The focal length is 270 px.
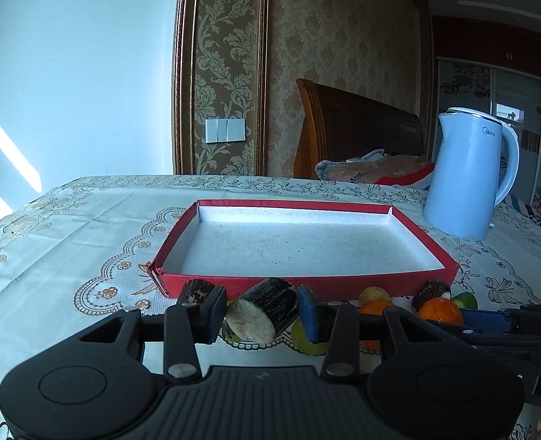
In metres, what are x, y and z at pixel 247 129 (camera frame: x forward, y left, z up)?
(1.035, 0.090, 0.362)

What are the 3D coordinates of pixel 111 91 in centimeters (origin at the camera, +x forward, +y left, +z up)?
(69.5, 51.5, 42.3)

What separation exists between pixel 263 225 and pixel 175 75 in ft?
2.234

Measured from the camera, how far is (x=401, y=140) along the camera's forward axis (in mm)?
1930

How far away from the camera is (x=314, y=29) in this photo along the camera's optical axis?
1.149 m

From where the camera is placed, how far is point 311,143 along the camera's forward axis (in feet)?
3.999

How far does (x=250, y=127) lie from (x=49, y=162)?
774 millimetres

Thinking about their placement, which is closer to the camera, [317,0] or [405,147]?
[317,0]

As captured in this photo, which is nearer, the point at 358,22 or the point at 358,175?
the point at 358,175

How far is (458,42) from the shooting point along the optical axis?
2.250 m

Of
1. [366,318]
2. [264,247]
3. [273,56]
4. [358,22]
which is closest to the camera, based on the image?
[366,318]

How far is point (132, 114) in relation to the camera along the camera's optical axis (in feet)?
2.504

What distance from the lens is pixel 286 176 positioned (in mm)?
1324

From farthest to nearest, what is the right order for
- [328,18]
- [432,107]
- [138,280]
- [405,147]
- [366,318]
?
[432,107] > [405,147] > [328,18] > [138,280] > [366,318]

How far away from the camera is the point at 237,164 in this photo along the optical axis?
1.056 meters

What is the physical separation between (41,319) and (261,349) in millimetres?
212

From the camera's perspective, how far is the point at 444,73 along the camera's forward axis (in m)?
2.611

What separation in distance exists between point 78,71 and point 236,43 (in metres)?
0.585

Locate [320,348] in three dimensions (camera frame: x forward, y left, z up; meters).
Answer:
(0.179, -0.037, -0.093)

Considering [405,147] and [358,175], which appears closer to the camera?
[358,175]

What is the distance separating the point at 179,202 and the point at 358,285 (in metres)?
0.359

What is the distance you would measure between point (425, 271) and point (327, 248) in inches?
5.22

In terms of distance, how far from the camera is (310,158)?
1245 millimetres
